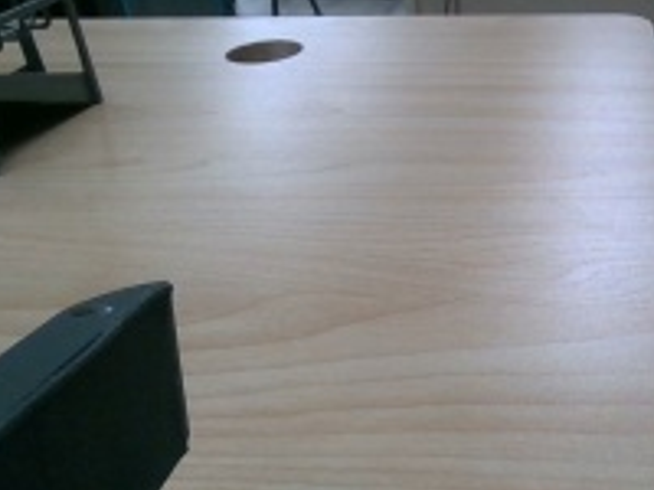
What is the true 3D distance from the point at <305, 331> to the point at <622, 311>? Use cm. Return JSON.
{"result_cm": 9.7}
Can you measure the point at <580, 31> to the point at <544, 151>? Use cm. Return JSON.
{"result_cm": 19.0}
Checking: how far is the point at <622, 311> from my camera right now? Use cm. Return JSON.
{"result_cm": 20.5}
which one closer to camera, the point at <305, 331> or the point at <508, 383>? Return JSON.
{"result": "point at <508, 383>"}
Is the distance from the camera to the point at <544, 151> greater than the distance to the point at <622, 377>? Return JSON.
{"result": true}
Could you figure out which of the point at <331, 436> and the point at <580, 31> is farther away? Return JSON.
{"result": "point at <580, 31>"}
